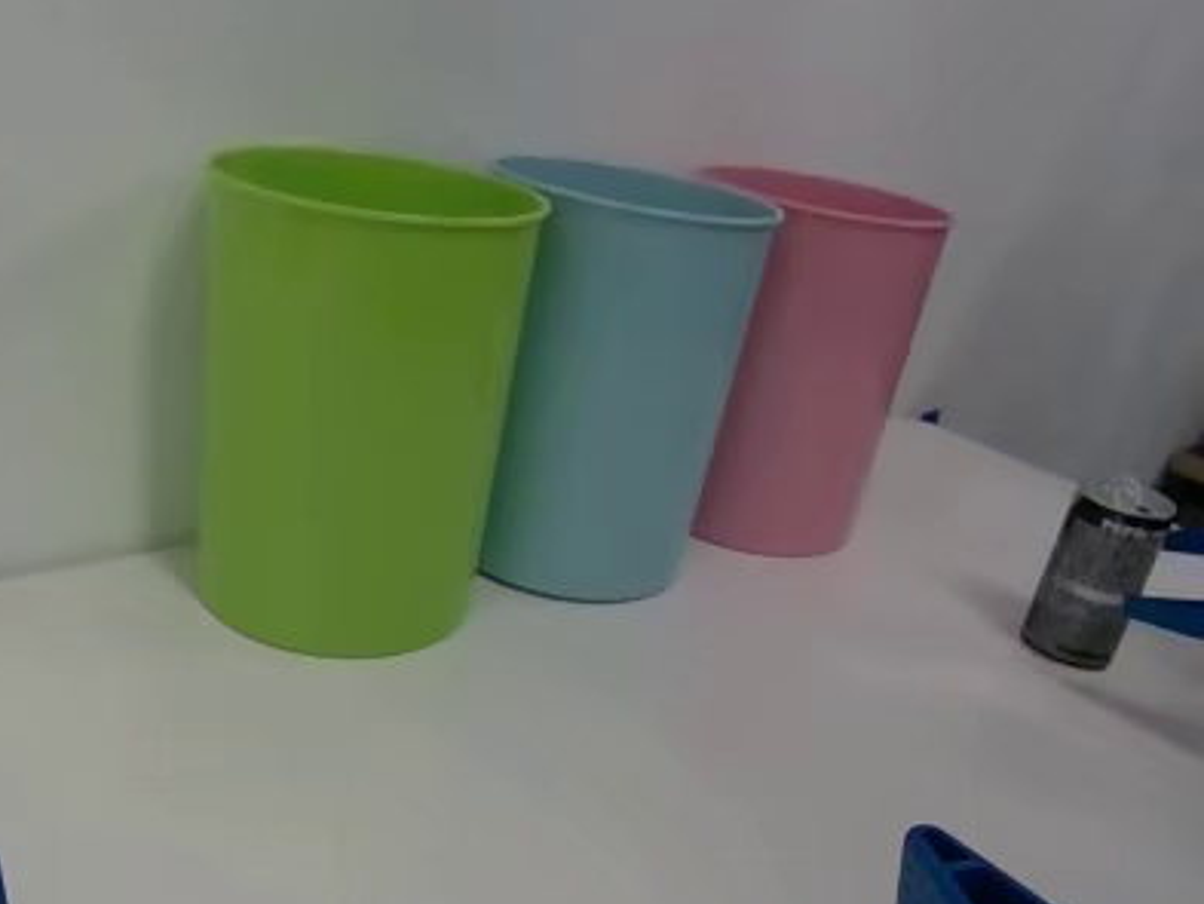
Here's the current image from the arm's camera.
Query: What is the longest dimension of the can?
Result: 10.8 centimetres
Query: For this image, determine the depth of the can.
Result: 64.8 centimetres
